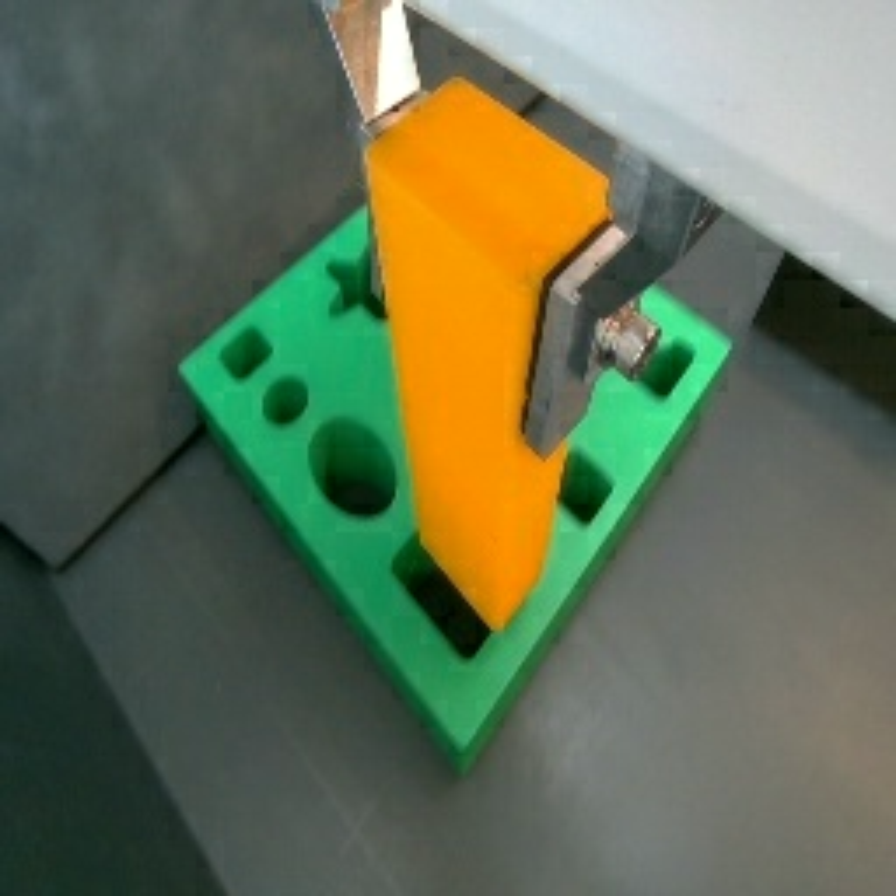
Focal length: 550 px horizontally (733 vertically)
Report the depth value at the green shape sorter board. Depth: 32.0 cm.
